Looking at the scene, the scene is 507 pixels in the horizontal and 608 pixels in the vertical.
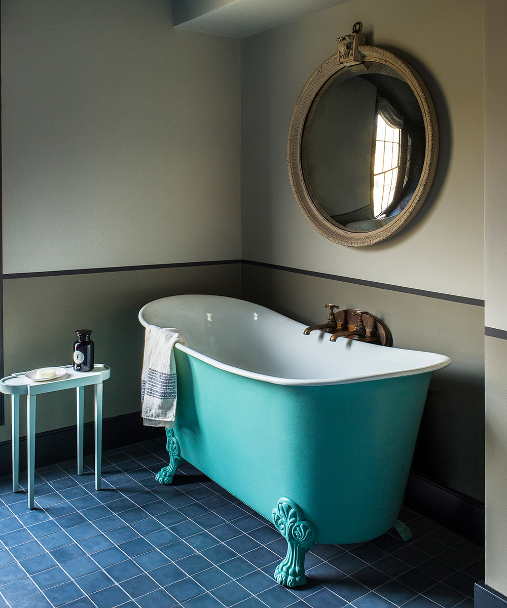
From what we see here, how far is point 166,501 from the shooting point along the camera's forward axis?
8.03 ft

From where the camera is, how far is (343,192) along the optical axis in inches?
103

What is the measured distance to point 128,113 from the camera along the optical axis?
2877 millimetres

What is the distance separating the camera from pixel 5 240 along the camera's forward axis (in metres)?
2.60

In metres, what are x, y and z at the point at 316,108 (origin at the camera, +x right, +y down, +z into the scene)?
(0.30, -0.92, 2.71)

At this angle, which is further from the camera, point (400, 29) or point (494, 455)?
point (400, 29)

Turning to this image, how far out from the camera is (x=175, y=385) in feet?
7.79

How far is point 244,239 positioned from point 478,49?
1.66m

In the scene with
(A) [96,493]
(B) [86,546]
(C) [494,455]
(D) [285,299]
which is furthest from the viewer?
(D) [285,299]

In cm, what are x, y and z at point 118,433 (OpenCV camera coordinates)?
(-70, 67, 299)

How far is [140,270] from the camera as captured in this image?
302 centimetres

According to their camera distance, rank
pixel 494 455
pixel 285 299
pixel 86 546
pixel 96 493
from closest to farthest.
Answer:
pixel 494 455
pixel 86 546
pixel 96 493
pixel 285 299

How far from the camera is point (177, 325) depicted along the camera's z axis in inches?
115

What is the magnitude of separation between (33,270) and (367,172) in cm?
159

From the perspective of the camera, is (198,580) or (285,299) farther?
(285,299)

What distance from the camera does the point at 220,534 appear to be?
220cm

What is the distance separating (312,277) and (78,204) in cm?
120

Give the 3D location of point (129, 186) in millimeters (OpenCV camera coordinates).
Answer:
(-633, -597, 2926)

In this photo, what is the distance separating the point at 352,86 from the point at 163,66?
1.04 m

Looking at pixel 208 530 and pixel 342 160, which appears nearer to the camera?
pixel 208 530

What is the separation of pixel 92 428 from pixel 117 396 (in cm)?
20

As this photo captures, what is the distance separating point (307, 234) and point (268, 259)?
1.21 ft

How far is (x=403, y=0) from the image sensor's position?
7.45ft
